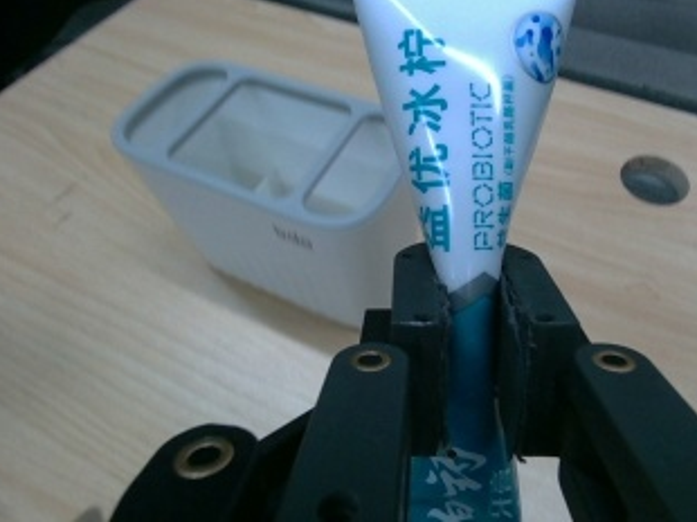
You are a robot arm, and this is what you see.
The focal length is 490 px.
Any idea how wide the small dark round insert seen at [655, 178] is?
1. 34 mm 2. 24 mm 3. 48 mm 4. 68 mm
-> 3.
